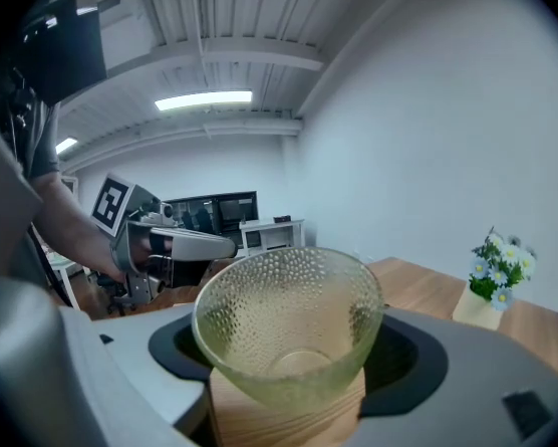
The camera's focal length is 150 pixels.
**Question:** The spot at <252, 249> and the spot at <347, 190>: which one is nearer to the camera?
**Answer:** The spot at <347, 190> sits closer.

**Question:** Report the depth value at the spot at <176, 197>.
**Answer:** Estimated at 2.51 m.

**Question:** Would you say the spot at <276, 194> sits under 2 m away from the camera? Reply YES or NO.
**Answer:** NO

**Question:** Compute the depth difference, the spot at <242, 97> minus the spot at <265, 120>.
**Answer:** Around -0.65 m, I think.

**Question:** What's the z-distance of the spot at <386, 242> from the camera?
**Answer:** I'd say 1.06 m.

